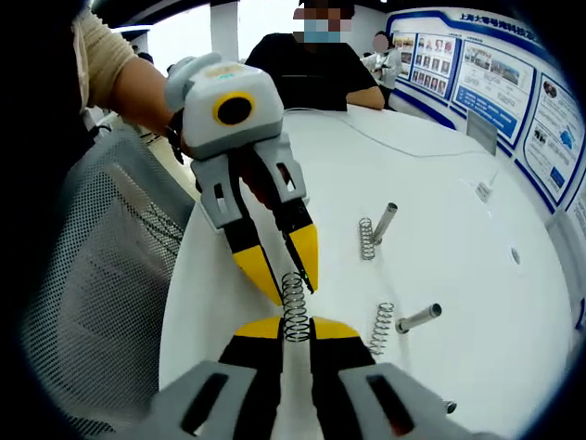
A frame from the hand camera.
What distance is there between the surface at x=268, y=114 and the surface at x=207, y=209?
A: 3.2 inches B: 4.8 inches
A: 3.2 inches
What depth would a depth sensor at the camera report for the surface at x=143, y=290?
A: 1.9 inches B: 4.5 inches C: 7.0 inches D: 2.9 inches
C: 7.0 inches
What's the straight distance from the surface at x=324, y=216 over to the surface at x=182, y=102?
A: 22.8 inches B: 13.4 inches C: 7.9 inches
C: 7.9 inches
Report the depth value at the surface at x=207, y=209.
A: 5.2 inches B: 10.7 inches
A: 5.2 inches
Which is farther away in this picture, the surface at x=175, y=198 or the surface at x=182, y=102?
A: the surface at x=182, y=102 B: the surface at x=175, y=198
B: the surface at x=175, y=198
